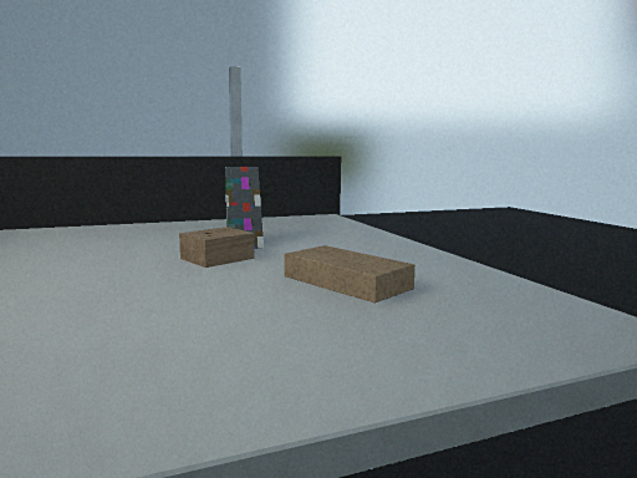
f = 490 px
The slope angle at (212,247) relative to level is 90 deg.
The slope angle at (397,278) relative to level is 89 deg.
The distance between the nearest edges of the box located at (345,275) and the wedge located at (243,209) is 14.1 centimeters.
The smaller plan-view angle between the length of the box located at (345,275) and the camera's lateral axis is 44 deg.
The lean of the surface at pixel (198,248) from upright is 0 deg.
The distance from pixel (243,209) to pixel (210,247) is 14.5 centimeters.
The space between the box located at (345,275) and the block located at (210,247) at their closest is 9.9 centimeters.
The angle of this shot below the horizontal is 11 deg.
